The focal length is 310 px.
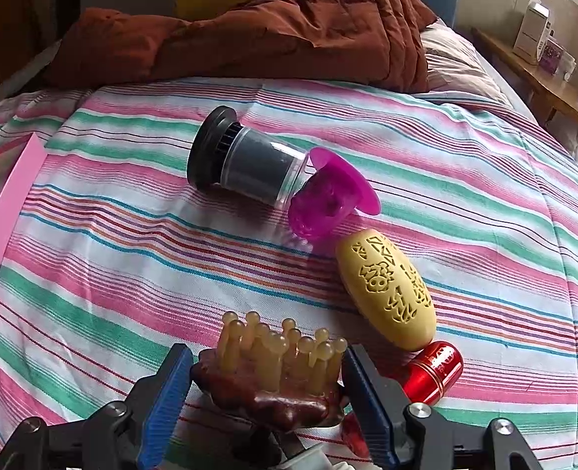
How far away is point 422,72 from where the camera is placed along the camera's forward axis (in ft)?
1.065

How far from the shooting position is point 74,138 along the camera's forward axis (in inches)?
9.13

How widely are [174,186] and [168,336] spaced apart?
105 mm

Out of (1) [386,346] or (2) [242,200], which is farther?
(2) [242,200]

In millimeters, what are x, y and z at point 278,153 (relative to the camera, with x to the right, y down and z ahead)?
(-6, -47, 172)

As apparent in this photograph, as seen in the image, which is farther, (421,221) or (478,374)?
(421,221)

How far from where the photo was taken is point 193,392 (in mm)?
125

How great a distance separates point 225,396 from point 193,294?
0.243ft

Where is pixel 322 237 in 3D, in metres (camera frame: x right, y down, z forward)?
(0.021, 0.002, 0.187)

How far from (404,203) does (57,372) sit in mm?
245

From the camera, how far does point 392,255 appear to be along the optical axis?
0.508ft

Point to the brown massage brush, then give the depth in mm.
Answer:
(274, 381), 95 mm

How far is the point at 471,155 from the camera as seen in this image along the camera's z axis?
9.89 inches

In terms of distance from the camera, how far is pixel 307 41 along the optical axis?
0.272 metres

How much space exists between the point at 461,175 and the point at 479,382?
0.171 metres

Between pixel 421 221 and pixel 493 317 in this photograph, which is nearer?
pixel 493 317

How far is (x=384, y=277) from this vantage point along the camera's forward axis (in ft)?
0.478

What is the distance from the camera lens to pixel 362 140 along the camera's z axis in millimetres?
244
